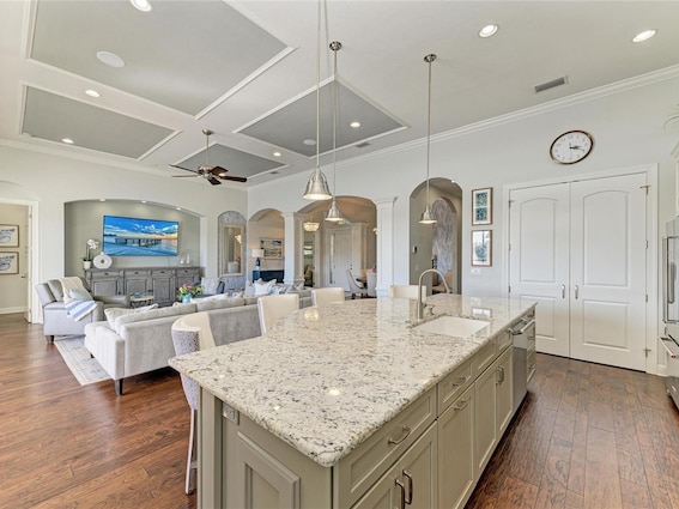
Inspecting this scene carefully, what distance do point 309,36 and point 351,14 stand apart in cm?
44

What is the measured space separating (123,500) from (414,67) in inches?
165

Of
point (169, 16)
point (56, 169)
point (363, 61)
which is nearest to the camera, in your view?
point (169, 16)

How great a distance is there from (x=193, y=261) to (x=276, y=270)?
2618 mm

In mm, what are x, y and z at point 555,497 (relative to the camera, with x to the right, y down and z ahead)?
(1206, 1368, 1825)

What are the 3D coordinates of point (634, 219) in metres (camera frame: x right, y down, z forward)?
(3.32, -0.39, 3.72)

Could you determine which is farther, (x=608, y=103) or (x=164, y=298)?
(x=164, y=298)

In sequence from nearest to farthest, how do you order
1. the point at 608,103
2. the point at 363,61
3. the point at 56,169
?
1. the point at 363,61
2. the point at 608,103
3. the point at 56,169

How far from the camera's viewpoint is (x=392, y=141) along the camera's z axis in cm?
547

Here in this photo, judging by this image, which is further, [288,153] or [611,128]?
[288,153]

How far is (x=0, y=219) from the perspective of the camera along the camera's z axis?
21.2ft

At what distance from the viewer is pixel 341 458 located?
0.82 m

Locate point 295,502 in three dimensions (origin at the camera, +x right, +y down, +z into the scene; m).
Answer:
(-0.13, 0.70, 0.89)

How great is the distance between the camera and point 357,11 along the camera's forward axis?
2508 millimetres

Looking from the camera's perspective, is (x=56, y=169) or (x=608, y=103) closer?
(x=608, y=103)

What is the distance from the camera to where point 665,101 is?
11.7 ft

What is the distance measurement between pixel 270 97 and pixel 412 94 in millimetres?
1746

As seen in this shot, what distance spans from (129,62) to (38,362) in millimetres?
3675

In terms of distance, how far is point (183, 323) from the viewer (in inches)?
67.7

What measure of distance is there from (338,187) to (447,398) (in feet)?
18.8

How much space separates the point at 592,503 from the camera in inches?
70.3

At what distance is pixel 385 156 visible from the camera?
5.95 metres

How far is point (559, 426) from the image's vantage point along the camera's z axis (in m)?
2.53
